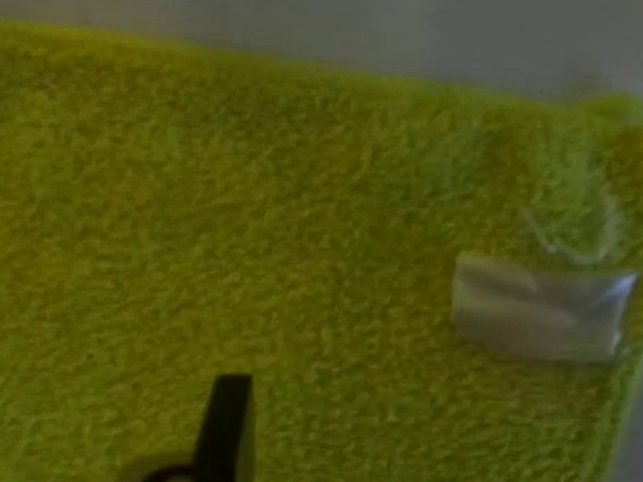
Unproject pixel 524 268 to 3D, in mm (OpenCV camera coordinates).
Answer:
(44, 6, 174)

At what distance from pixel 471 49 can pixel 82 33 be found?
0.09m

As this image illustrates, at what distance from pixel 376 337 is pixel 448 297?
1.9cm

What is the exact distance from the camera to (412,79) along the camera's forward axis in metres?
0.17

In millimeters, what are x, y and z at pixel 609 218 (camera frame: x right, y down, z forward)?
(61, -5, 171)

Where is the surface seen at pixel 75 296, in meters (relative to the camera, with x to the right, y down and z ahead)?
(-0.058, 0.013, 0.188)

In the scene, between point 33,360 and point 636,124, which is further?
point 33,360

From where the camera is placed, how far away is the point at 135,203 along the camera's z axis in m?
0.18

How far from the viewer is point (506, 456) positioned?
0.18 metres

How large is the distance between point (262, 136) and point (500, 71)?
0.171 ft

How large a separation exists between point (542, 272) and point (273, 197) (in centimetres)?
6.1

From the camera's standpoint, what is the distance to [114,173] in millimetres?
183

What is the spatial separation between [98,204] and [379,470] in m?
0.09

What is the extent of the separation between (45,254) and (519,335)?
110 mm

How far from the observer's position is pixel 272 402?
0.18 meters

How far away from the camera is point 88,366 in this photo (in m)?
0.19

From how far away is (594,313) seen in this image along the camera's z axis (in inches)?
6.84

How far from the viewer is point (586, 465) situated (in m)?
0.18

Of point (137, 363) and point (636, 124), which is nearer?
point (636, 124)

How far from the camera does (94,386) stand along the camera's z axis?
191 millimetres
